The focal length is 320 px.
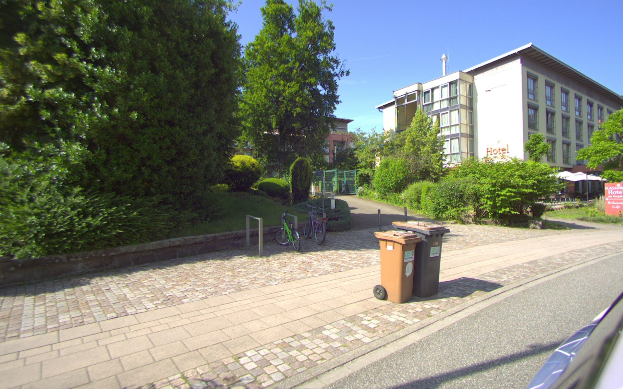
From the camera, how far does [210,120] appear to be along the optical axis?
339 inches

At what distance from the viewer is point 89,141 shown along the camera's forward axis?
6863 millimetres

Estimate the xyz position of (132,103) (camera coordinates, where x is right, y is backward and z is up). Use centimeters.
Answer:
(-363, -669, 175)

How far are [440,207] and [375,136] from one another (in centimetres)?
1177

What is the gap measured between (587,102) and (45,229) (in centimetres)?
5346

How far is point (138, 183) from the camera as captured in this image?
7.26 m

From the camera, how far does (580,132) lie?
3893 cm

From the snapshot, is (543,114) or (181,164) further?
(543,114)

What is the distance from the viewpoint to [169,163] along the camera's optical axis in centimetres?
790

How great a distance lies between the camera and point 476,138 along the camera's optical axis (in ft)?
112

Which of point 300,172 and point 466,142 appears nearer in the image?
point 300,172

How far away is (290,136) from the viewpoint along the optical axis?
1457 inches

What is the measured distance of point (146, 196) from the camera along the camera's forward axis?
24.6 ft

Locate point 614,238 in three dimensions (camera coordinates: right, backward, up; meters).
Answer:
(10.62, -11.12, -1.60)

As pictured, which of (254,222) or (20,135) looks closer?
(20,135)

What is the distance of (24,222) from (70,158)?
1.39 metres

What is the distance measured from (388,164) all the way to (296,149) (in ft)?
52.9

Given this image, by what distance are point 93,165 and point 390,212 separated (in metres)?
14.4

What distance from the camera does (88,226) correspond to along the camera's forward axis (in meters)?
5.99

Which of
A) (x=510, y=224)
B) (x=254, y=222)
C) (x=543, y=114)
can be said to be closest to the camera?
(x=254, y=222)

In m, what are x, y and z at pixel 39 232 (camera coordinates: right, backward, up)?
(-4.50, -5.42, -0.68)

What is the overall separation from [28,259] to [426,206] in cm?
1688

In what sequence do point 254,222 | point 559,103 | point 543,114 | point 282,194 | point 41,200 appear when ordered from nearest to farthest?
point 41,200 → point 254,222 → point 282,194 → point 543,114 → point 559,103
